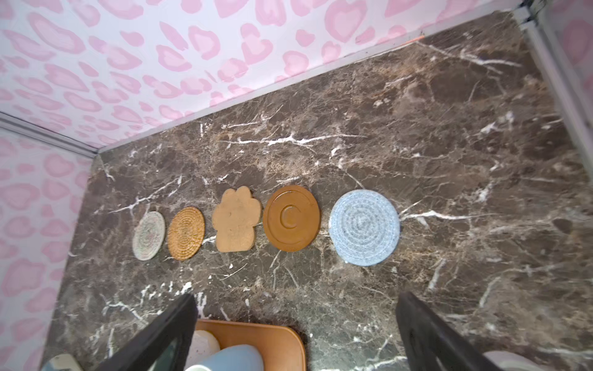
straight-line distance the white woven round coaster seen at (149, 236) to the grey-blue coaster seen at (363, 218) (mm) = 486
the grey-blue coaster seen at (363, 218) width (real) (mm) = 103
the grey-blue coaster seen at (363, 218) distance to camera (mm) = 322
